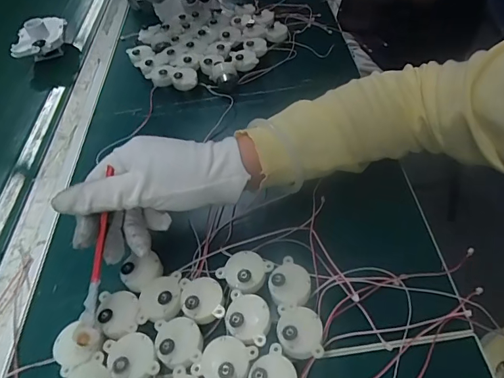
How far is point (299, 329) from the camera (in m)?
0.288
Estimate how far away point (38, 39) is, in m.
0.616
